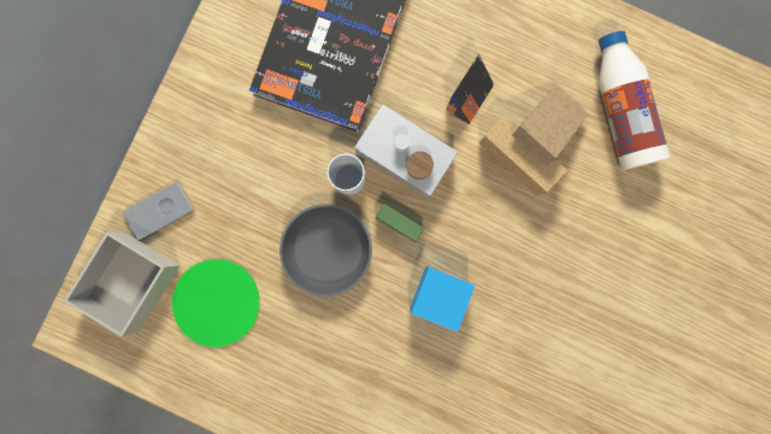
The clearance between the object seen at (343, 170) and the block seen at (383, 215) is 0.031 meters.
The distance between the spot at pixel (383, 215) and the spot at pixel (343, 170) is 0.074 meters.
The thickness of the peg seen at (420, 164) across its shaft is 0.029 meters.
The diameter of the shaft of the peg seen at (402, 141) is 0.016 meters.
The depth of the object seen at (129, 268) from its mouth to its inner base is 0.046 meters.
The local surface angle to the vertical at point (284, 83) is 90 deg.
